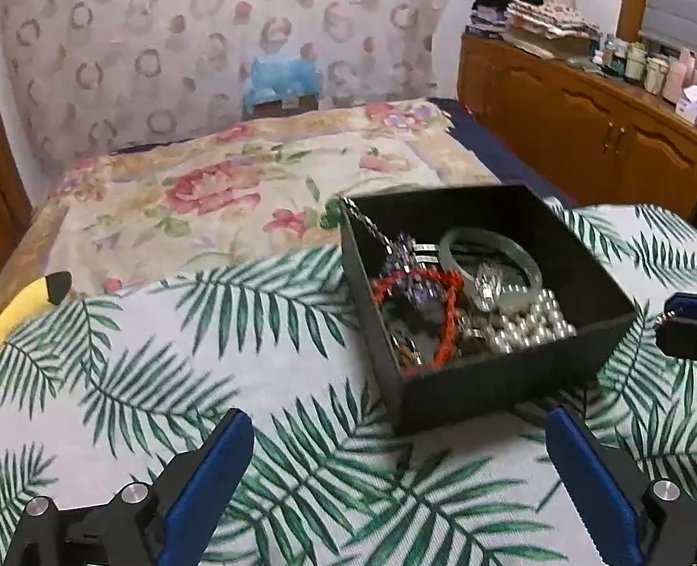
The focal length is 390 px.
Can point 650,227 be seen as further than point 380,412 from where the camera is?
Yes

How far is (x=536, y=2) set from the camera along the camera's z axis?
4.679ft

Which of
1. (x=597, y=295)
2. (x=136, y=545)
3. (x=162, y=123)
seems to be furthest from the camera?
(x=162, y=123)

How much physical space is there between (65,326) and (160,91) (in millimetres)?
1790

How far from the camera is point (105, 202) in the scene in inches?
36.93

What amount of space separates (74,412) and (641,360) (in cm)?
36.1

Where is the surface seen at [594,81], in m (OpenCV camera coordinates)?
(0.868, -0.769, 1.097)

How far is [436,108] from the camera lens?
1275 millimetres

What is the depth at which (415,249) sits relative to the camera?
9.62 inches

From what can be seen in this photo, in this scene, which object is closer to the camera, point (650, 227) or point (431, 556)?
point (431, 556)

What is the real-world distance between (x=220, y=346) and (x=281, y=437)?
0.07m

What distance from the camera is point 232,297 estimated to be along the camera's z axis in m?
0.25

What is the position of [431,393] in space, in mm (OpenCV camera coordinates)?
(33, 45, 152)

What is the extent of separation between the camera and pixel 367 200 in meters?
0.23

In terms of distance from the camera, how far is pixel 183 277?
0.27 m

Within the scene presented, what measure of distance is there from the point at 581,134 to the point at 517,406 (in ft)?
4.81

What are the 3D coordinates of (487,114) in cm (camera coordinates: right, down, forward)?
(69.0, -88.8, 181.3)

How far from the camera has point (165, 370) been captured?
212 mm

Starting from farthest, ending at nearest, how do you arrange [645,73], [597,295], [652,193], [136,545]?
[645,73], [652,193], [597,295], [136,545]

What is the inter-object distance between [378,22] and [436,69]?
0.44 meters

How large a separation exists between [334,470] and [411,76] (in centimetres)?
208.6

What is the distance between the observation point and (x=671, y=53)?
1056 mm
